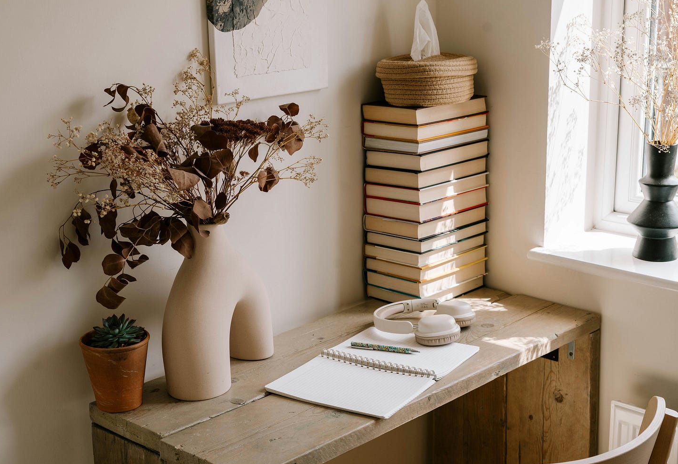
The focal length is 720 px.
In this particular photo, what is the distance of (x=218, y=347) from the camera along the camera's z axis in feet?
4.40

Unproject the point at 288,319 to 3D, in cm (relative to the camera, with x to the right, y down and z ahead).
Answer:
(-12, 21, 172)

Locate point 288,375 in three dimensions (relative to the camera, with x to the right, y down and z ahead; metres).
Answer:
(-0.10, 0.29, 1.44)

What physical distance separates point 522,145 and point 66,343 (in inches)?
45.3

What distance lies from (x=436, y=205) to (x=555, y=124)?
0.35 meters

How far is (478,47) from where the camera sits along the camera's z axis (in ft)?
6.04

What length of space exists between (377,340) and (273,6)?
0.75 m

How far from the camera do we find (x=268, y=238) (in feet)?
5.37

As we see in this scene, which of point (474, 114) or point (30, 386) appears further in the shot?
point (474, 114)

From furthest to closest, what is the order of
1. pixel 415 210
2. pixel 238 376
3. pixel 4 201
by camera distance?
pixel 415 210, pixel 238 376, pixel 4 201

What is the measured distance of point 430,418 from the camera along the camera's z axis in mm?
2199

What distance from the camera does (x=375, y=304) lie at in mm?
1849

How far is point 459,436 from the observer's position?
6.97ft

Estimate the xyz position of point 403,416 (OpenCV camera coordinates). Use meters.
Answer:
(0.12, 0.34, 1.31)

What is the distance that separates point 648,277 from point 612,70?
54cm

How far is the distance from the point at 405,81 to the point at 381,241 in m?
0.41

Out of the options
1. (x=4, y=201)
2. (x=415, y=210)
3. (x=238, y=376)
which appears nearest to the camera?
(x=4, y=201)

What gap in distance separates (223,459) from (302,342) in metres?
0.49

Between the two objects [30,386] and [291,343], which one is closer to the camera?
[30,386]

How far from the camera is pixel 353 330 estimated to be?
1.67 meters

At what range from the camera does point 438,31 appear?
75.5 inches

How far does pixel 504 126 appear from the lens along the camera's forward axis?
184 cm

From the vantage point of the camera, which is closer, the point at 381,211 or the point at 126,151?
the point at 126,151
